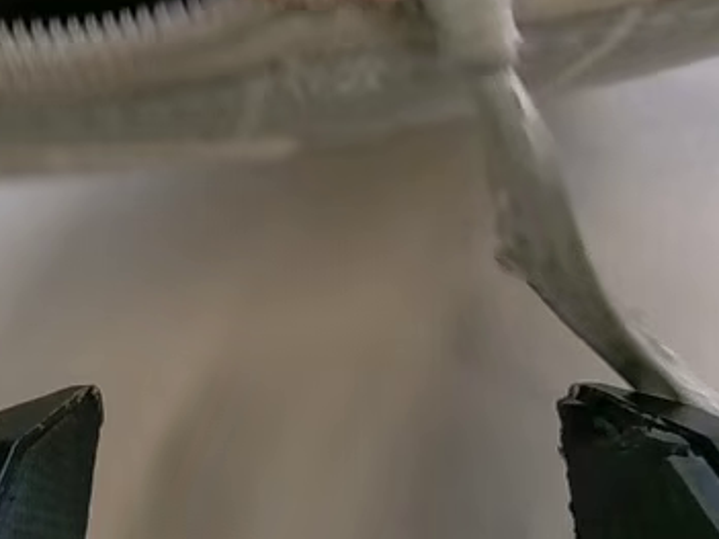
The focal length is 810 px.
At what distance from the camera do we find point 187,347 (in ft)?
0.460

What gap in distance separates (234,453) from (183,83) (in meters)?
0.071

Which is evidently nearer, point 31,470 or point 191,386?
point 31,470

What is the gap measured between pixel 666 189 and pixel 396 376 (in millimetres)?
56

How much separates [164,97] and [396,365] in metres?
0.069

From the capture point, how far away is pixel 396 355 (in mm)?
132

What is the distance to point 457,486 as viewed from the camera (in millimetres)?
116

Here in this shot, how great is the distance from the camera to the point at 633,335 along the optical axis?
9.2 cm

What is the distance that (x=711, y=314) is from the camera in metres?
0.128

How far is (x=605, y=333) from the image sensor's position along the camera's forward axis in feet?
0.302

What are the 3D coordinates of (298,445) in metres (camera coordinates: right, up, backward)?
(-0.010, -0.028, -0.126)

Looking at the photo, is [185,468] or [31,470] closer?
[31,470]

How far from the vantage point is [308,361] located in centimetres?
13.5

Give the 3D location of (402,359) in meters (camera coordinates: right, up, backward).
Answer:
(0.007, -0.015, -0.131)

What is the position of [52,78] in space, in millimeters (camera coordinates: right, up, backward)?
(-27, 17, -69)

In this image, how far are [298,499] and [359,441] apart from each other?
0.013m

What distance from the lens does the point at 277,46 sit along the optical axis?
72 mm

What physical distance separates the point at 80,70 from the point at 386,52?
0.027m

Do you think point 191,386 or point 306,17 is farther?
point 191,386

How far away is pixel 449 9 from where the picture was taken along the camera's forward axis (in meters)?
0.073

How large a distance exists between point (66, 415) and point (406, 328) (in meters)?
0.063
